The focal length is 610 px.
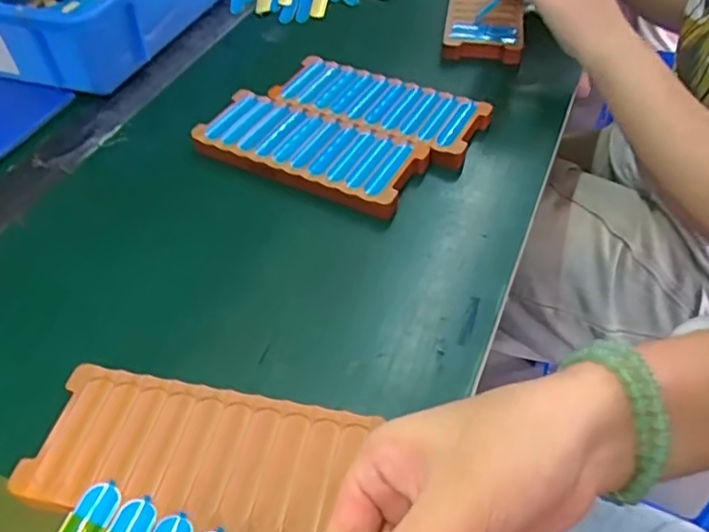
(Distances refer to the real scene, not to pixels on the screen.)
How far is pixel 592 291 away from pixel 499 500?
45.2 cm

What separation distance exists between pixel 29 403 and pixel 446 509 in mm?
267

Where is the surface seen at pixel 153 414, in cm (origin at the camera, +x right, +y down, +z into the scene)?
(-10.5, 7.8, 31.8)

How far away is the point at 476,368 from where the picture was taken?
1.147 feet

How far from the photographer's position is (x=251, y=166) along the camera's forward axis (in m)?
0.47

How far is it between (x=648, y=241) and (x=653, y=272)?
0.106 feet

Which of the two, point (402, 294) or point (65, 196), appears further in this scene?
point (65, 196)

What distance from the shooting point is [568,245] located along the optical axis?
1.982 feet

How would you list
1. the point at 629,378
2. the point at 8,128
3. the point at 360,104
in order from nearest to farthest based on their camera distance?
the point at 629,378, the point at 360,104, the point at 8,128

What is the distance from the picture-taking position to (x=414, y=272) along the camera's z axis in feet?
1.32

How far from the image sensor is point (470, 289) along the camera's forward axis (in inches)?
15.39

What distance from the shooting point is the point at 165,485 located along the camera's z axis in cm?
29.2

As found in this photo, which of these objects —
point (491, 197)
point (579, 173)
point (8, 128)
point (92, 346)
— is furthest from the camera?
point (579, 173)

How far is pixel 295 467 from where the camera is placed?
0.30 meters

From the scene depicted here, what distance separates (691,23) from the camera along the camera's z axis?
2.024 feet

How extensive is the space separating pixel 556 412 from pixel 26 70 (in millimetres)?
554

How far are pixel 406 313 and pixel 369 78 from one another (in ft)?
0.83

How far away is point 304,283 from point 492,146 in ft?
0.68

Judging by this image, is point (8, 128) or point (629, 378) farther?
point (8, 128)

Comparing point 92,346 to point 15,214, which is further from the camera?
point 15,214

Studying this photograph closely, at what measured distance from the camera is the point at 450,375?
346 millimetres

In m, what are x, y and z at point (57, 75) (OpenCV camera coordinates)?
(-0.264, -0.169, 0.545)

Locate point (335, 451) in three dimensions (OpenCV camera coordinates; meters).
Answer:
(-0.009, 0.092, 0.301)
